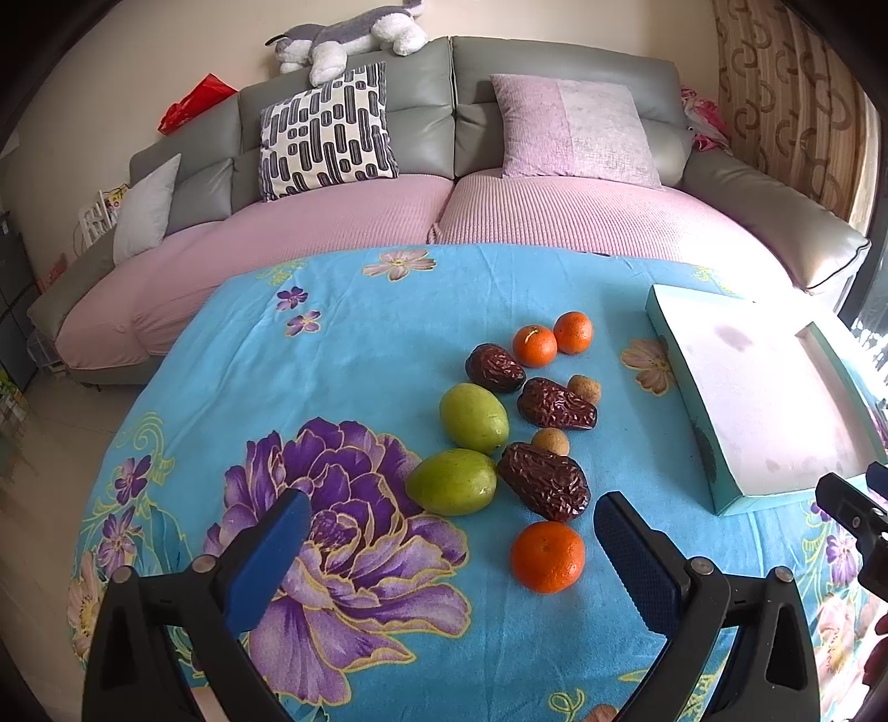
### If the big purple flower at pixel x=362, y=580 is nudged a bit to the left in the camera view, does the horizontal gap between it and the orange at pixel x=547, y=552 shrink?
A: no B: yes
A: no

### Which direction would be a mistaken instruction for sliding from the orange at pixel x=547, y=552 over to the big purple flower at pixel x=362, y=580 in this image, right or left?
A: left B: right
B: right

### Suppose a half-photo thumbnail must exclude the part of the blue flowered cloth at pixel x=309, y=377. Which half, right or left, should it show?
A: right B: left
A: right

### Does a leftward nudge carry the blue flowered cloth at pixel x=309, y=377 toward the centre or away from the centre of the image?
A: toward the centre B: away from the centre
B: away from the centre

